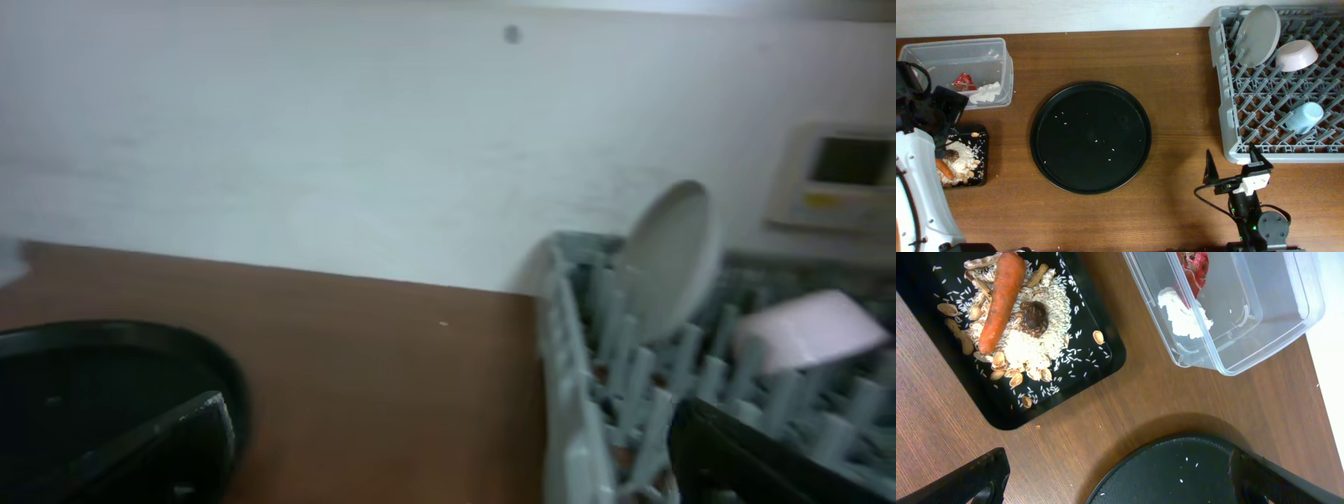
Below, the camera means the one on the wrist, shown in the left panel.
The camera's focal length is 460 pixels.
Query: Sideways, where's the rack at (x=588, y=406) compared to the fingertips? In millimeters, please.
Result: 85 mm right
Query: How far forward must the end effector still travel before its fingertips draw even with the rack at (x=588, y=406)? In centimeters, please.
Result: 13 cm
